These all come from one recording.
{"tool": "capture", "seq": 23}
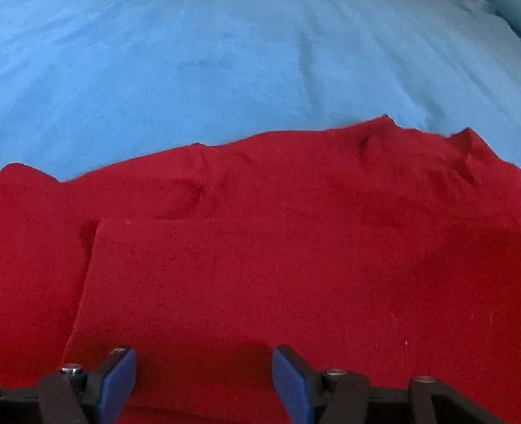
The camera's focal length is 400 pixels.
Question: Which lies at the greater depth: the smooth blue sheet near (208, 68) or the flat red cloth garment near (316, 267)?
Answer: smooth blue sheet

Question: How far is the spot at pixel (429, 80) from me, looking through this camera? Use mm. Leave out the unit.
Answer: 385

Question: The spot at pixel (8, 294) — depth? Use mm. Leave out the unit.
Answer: 145

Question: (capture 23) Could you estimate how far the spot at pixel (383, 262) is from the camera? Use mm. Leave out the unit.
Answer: 177

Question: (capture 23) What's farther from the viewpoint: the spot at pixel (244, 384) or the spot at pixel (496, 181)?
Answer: spot at pixel (496, 181)

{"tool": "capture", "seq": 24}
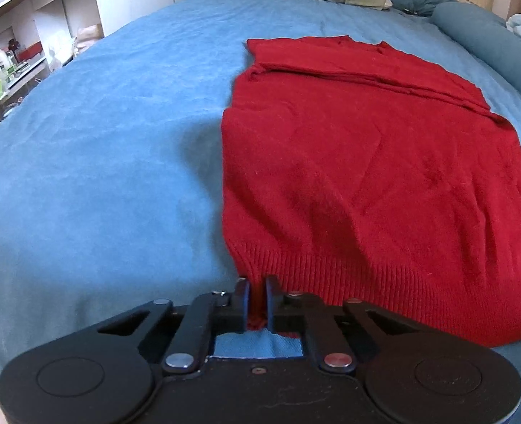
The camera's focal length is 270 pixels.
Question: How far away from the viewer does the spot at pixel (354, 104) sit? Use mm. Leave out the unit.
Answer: 269

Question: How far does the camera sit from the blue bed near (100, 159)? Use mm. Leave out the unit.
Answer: 207

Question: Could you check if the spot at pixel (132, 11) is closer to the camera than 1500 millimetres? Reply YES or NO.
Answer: YES.

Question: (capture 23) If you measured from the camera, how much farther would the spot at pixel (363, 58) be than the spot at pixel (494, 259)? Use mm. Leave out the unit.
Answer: 204

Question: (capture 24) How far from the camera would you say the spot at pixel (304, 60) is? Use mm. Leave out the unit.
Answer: 327

